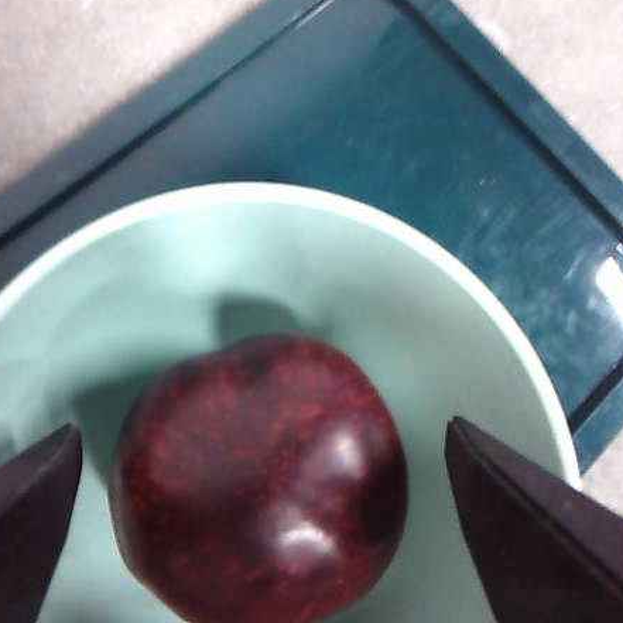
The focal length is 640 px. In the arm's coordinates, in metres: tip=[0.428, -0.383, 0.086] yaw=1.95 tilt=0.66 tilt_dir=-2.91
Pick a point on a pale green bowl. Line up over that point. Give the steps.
Pale green bowl: pixel (181, 273)
Where the gripper would land: (271, 439)
Gap right in the picture ≈ -0.019 m
Gap up in the picture ≈ 0.039 m
Picture right, in the arm's axes = (cos(yaw), sin(yaw)) = (cos(1.95), sin(1.95)) = (-0.370, 0.929)
Picture up, in the arm's axes = (-sin(yaw), cos(yaw)) = (-0.929, -0.370)
Move = gap right · picture right + gap up · picture up = -0.019 · (-0.370, 0.929) + 0.039 · (-0.929, -0.370) = (-0.029, -0.032) m
Target = tip + move = (0.428, -0.383) + (-0.029, -0.032) = (0.399, -0.415) m
Distance to move = √((-0.029)² + (-0.032)²) = 0.043 m
Lined up before moving (within 0.02 m)? 0.043 ≥ 0.02, so no
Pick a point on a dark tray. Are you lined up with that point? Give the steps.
Dark tray: pixel (358, 86)
Where the gripper would land: (271, 439)
Gap right in the picture ≈ 0.033 m
Gap up in the picture ≈ 0.110 m
Picture right, in the arm's axes = (cos(yaw), sin(yaw)) = (cos(1.95), sin(1.95)) = (-0.370, 0.929)
Picture up, in the arm's axes = (-sin(yaw), cos(yaw)) = (-0.929, -0.370)
Move = gap right · picture right + gap up · picture up = 0.033 · (-0.370, 0.929) + 0.110 · (-0.929, -0.370) = (-0.114, -0.010) m
Target = tip + move = (0.428, -0.383) + (-0.114, -0.010) = (0.314, -0.393) m
Distance to move = √((-0.114)² + (-0.010)²) = 0.114 m
Lined up (within 0.02 m)? 0.114 ≥ 0.02, so no
